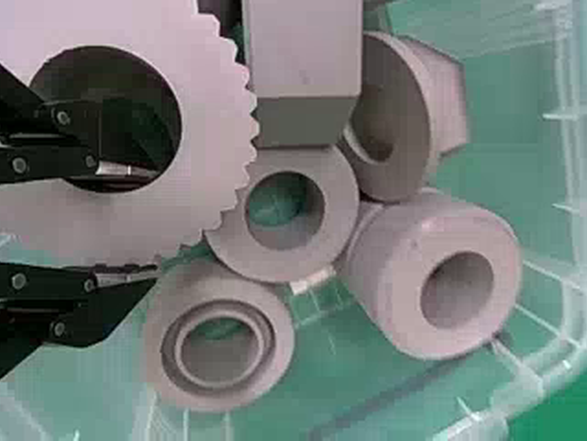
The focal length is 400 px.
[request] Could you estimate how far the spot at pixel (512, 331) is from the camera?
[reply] Approximately 0.247 metres.
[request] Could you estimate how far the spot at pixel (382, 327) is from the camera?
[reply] Approximately 0.227 metres.
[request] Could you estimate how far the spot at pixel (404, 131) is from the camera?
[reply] Approximately 0.213 metres.
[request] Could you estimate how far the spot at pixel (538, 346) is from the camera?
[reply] Approximately 0.229 metres.
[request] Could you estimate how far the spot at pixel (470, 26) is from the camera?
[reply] Approximately 0.206 metres.
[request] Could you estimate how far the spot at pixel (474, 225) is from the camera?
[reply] Approximately 0.213 metres.
